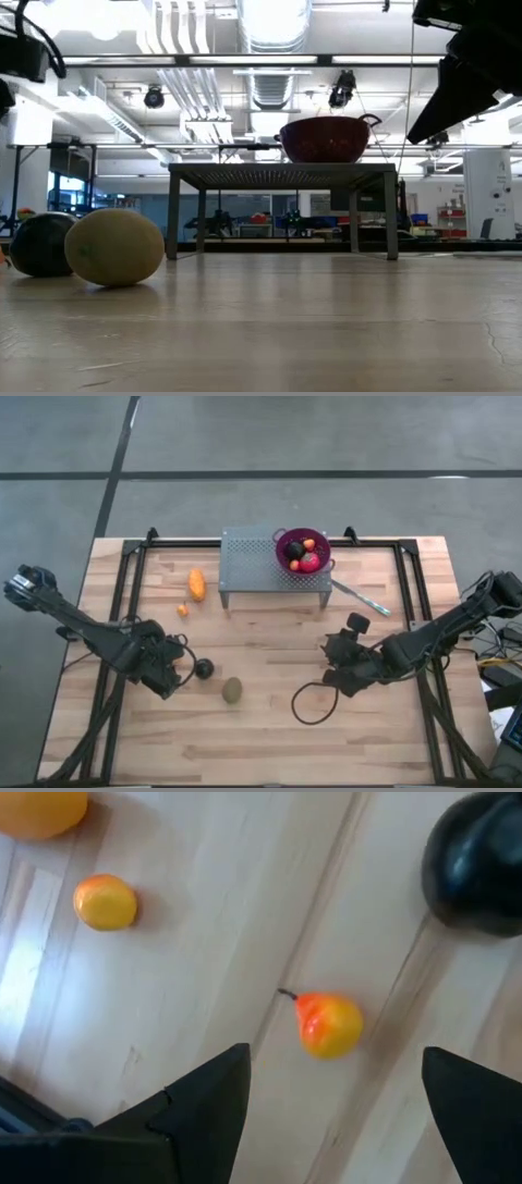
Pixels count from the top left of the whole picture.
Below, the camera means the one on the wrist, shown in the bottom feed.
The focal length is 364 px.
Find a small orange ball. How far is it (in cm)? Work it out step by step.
Position in the image: (106, 902)
Opposite edges: (106, 873), (106, 930)
Apparent size = 930 − 873 = 57 px
True size ≈ 3.2 cm
Depth = focal length × true size / apparent size = 364 × 3.2 / 57 = 20.4 cm
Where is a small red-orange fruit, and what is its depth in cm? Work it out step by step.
Position in the image: (328, 1025)
Opposite edges: (316, 1058), (322, 992)
Apparent size = √((322 − 316)² + (1058 − 992)²) = 66 px
True size ≈ 3.2 cm
Depth = focal length × true size / apparent size = 364 × 3.2 / 66 = 17.6 cm
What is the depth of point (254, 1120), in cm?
20.6
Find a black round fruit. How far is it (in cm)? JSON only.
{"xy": [505, 860], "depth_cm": 12.4}
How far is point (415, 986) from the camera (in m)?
0.18
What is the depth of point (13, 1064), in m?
0.25
